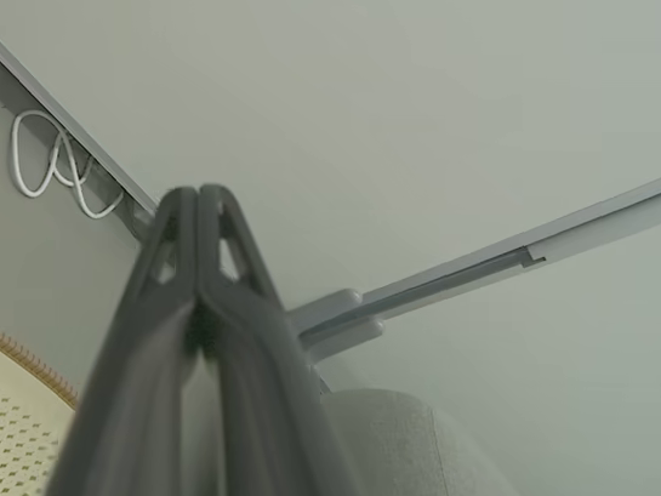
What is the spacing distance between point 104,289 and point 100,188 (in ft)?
0.549

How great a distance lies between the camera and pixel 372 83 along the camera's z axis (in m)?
0.732

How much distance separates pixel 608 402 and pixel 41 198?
100.6cm

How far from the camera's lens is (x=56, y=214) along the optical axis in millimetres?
759

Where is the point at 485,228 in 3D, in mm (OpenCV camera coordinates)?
(217, -31, 902)

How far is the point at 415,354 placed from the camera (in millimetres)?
1090

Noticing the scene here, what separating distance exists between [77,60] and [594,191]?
70.6cm

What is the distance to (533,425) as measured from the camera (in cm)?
121.4

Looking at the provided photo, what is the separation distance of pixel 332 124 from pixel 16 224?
42.5cm

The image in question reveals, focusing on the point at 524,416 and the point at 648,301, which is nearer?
the point at 648,301

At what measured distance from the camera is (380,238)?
909 millimetres

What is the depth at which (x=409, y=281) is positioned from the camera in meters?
0.972

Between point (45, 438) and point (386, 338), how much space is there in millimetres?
658

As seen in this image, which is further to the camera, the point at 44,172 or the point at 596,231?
the point at 596,231

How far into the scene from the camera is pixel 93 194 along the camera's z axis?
2.778ft

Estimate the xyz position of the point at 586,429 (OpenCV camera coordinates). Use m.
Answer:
(0.453, 0.322, 1.217)

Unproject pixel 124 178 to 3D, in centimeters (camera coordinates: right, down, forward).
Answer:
(-29.2, -9.6, 80.9)

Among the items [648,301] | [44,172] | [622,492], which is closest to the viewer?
[44,172]

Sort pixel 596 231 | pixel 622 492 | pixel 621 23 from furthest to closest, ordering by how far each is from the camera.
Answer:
pixel 622 492
pixel 596 231
pixel 621 23

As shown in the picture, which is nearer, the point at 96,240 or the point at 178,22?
the point at 178,22

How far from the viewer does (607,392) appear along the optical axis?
1144 millimetres

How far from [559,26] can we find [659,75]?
142 mm

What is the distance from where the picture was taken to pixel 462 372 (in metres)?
1.120
